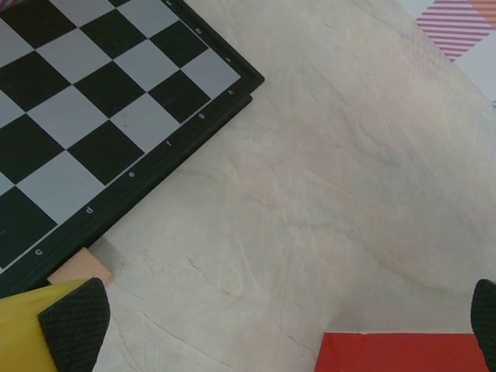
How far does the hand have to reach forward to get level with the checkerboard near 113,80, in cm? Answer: 23.7 cm.
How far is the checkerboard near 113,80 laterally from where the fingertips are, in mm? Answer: 144 mm left.
